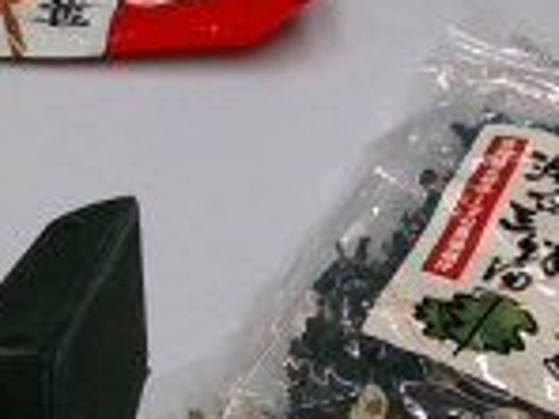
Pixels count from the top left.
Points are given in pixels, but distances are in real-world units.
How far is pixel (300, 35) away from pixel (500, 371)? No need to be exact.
I'd say 8 inches.
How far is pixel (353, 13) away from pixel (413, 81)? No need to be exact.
I'd say 2 inches.
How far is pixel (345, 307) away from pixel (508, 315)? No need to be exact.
I'd say 2 inches.
